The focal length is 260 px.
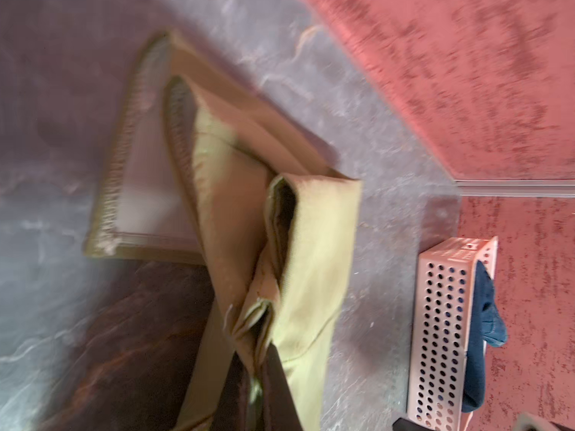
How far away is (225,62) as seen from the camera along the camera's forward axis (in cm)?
16.8

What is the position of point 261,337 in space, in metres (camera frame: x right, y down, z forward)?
(-0.009, 0.037, 0.084)

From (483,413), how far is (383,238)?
2.070 ft

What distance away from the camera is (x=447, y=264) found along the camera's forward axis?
0.477 metres

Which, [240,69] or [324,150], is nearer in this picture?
[240,69]

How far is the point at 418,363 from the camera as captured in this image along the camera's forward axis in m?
0.521

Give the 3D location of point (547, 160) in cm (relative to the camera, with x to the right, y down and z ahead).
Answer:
(48.6, -9.7, 55.7)

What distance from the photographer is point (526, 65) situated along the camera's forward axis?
30.9cm

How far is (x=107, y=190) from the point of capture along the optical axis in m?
0.120

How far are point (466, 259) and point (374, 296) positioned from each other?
19.6cm

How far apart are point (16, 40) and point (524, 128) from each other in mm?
588

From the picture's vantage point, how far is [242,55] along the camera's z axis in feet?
0.584

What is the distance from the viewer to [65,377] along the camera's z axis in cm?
11.3

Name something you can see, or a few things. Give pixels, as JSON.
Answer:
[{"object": "olive skirt", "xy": [310, 246]}]

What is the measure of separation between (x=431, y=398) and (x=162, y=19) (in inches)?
25.78

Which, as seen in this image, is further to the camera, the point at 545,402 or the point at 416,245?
the point at 545,402

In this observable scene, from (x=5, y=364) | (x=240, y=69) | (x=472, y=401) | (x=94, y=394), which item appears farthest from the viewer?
(x=472, y=401)

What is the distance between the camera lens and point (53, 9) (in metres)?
0.099
